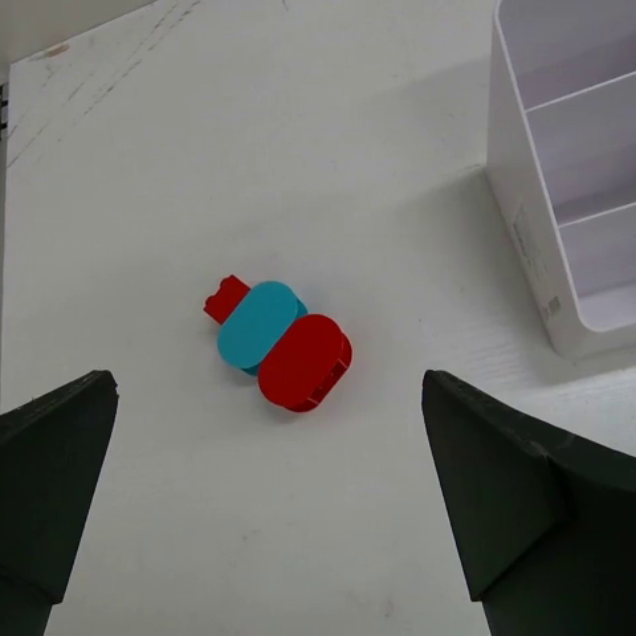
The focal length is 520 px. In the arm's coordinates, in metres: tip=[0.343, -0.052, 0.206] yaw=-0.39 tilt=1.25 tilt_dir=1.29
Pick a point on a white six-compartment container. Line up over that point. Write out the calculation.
White six-compartment container: at (596, 146)
Going straight down, the gripper lands at: (368, 450)
Gap right in the picture ≈ 0.139 m
Gap up in the picture ≈ 0.143 m
Picture right, in the arm's axes = (cos(yaw), sin(yaw)) = (cos(-0.39), sin(-0.39)) = (0.925, -0.380)
Picture up, in the arm's axes = (-sin(yaw), cos(yaw)) = (0.380, 0.925)
Move = gap right × picture right + gap up × picture up = 0.139 × (0.925, -0.380) + 0.143 × (0.380, 0.925) = (0.183, 0.079) m
New position = tip + move = (0.343, -0.052) + (0.183, 0.079) = (0.526, 0.027) m
Length of the move = √(0.183² + 0.079²) = 0.199 m
Lined up to begin with (within 0.02 m)? 0.199 ≥ 0.02, so no
